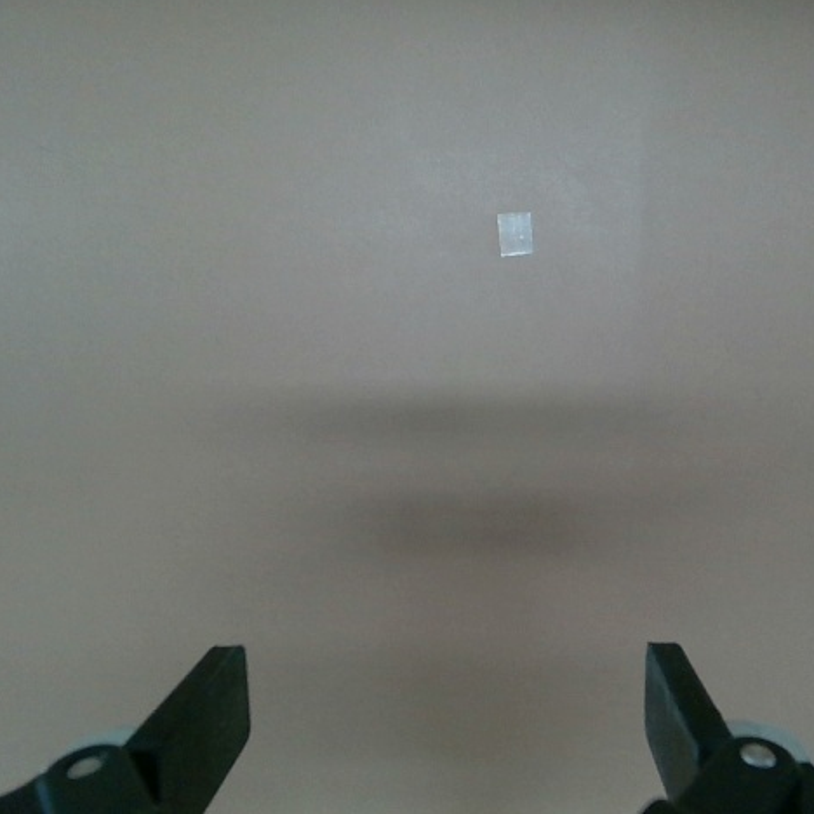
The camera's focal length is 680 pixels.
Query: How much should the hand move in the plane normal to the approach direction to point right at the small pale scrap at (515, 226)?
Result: 2.9 cm to the right, 16.1 cm up
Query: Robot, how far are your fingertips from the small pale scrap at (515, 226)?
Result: around 37.5 cm
